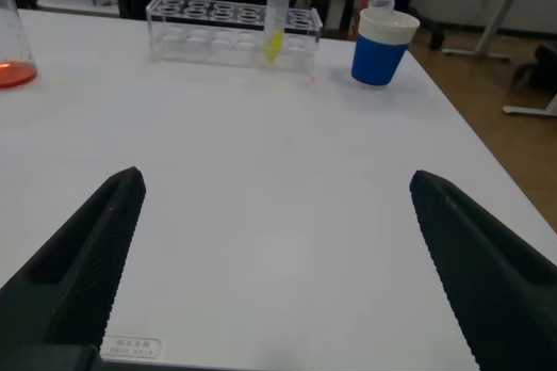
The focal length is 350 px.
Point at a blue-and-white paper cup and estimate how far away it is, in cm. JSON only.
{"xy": [386, 35], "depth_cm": 43.9}
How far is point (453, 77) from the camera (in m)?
2.401
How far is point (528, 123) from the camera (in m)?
2.013
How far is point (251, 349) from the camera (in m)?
0.215
